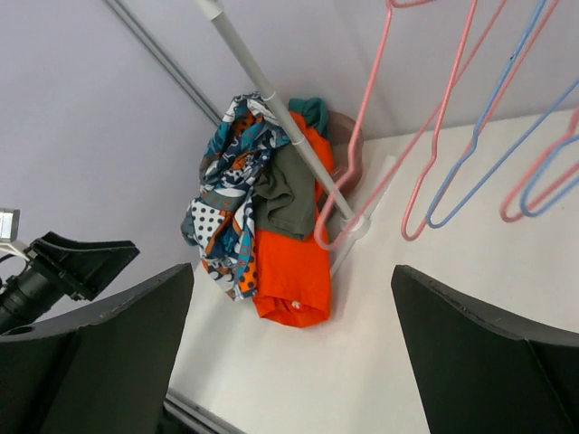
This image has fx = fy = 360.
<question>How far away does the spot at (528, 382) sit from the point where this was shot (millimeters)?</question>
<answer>Close to 62 mm.</answer>
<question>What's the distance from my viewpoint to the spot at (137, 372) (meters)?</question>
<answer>Somewhere near 0.093 m.</answer>
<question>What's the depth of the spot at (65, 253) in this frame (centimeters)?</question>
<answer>The camera is 42.8 cm from the spot at (65, 253).</answer>
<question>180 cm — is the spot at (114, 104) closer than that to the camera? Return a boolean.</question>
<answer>True</answer>
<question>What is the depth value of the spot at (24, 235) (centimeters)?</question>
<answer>It's about 68.9 cm away.</answer>
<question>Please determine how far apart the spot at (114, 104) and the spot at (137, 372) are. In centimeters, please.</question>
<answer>Estimated: 88.5 cm.</answer>
